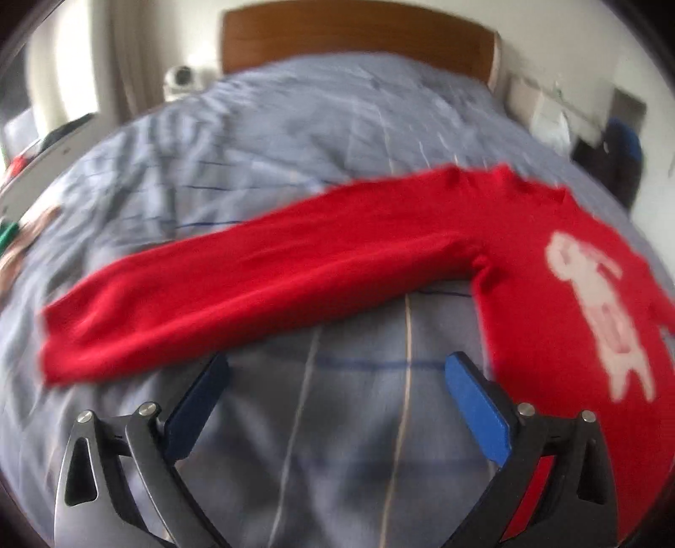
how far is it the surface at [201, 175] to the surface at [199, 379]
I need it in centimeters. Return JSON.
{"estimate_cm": 23.5}
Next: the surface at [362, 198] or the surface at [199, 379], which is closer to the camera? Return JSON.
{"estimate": "surface at [199, 379]"}
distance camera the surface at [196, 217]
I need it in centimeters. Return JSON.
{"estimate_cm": 19.6}
